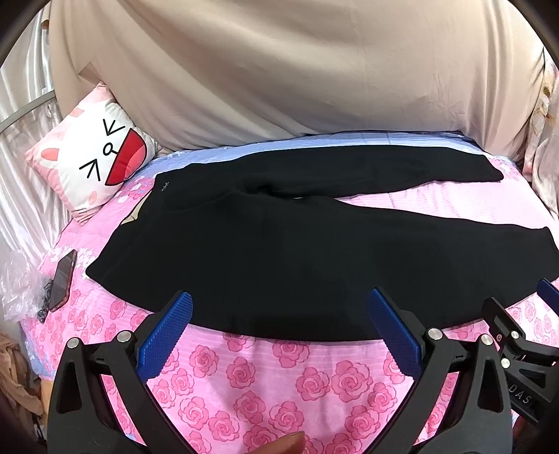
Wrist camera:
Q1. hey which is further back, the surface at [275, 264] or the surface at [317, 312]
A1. surface at [275, 264]

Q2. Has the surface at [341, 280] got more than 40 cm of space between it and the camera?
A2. No

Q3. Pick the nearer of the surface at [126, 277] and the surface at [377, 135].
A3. surface at [126, 277]

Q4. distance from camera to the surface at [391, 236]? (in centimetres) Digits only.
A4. 25

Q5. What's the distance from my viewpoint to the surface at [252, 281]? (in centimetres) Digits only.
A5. 24

